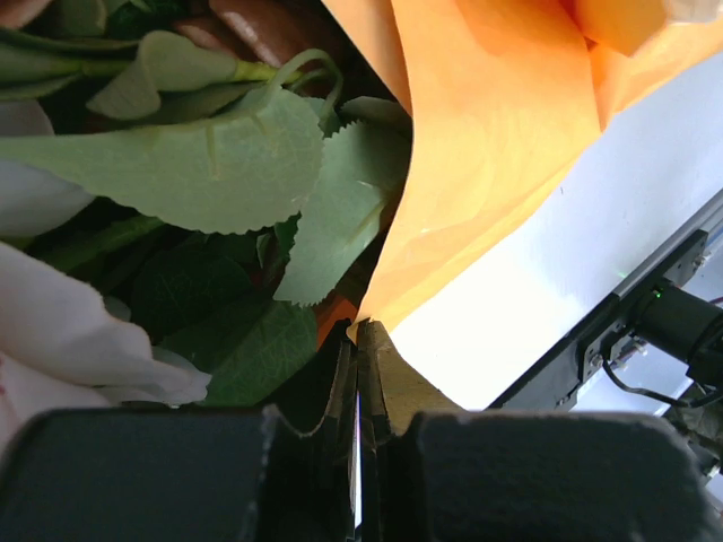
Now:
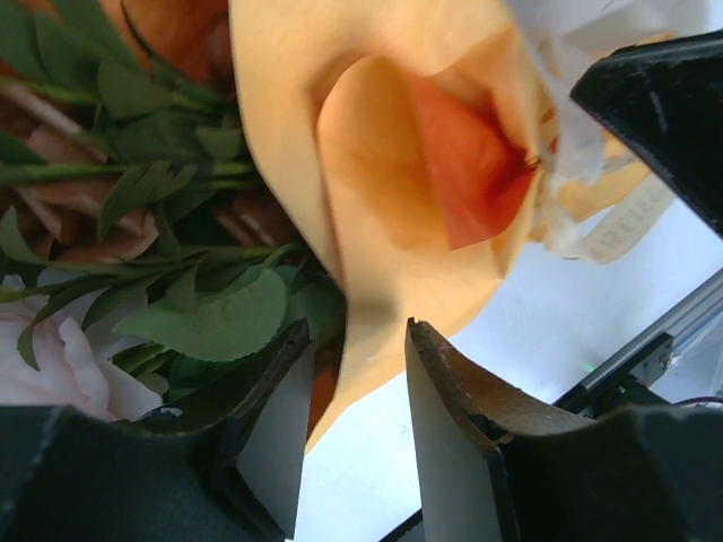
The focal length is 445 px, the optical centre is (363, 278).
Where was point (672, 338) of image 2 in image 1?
[707, 234]
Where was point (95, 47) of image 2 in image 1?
out of view
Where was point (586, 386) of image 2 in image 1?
[619, 294]
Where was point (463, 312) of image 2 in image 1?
[562, 172]
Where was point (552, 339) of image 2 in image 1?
[593, 241]
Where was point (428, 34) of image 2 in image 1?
out of view
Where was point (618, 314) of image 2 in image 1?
[659, 210]
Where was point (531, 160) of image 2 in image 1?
out of view
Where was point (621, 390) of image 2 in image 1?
[657, 294]
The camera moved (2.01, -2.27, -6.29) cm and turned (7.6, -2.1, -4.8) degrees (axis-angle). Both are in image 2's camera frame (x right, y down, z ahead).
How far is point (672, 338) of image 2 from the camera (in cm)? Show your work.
Same point in image 1: (707, 234)
Lens distortion: small
Corrected for the turn = (707, 234) rotated by (-7.6, 2.1, 4.8) degrees = (734, 323)
Shift in x = 734 - 672 = 62 px
Pixels from centre = 734 - 363 = 371 px
Depth = (focal length * move right - pixels from centre * move ahead) / shift = (445 * 2.01 - 371 * (-6.29)) / 62 = (894.45 - (-2333.59)) / 62 = 3228.04 / 62 = 52.1 cm
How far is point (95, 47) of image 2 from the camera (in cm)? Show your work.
Same point in image 1: out of view, so can't triangulate
Estimated depth ~ 12.1 cm
